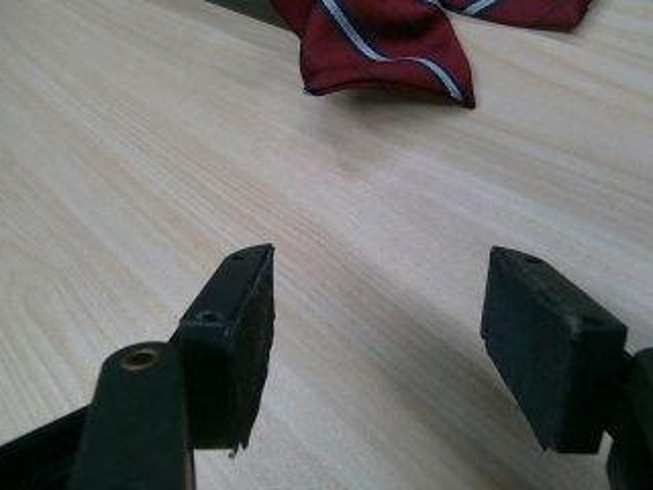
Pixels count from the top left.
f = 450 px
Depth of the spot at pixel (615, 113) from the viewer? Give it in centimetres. 14.0 cm or so.
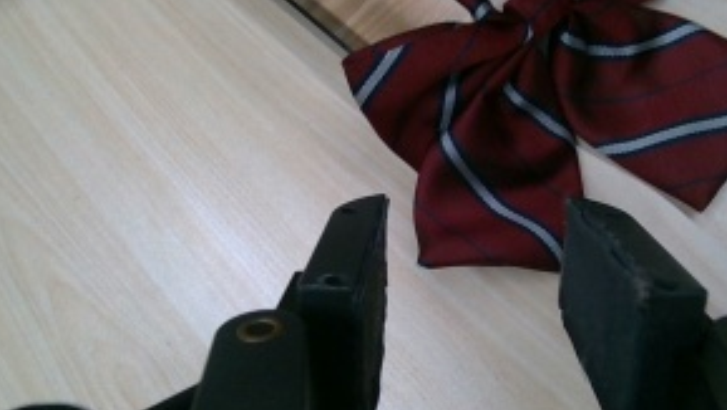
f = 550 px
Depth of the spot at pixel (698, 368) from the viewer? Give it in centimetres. 6.5 cm or so.
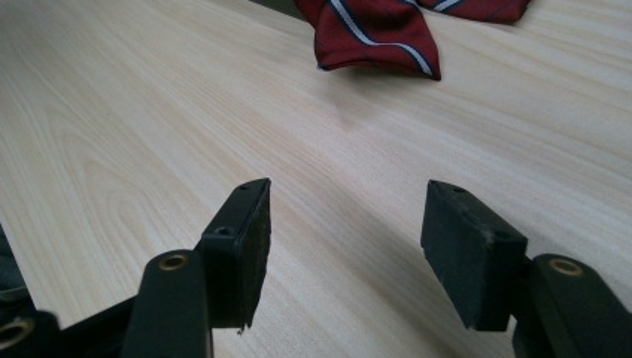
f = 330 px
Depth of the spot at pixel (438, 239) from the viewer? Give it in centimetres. 8.8 cm or so.
